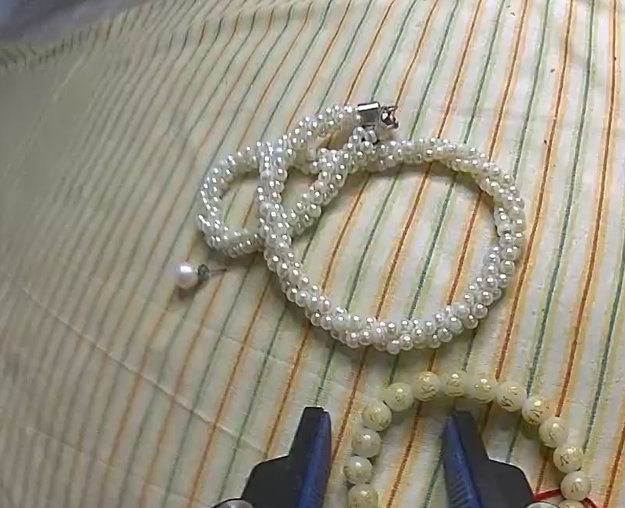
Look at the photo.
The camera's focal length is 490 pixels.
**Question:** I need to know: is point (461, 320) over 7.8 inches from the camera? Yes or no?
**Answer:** no

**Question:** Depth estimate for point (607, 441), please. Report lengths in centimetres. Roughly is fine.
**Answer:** 10 centimetres

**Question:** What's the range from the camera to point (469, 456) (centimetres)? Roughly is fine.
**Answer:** 9 centimetres

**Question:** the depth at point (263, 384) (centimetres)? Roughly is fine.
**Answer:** 14 centimetres

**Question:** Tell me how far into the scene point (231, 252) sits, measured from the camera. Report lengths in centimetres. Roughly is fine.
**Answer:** 16 centimetres

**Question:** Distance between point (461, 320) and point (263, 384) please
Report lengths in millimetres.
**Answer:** 59 millimetres

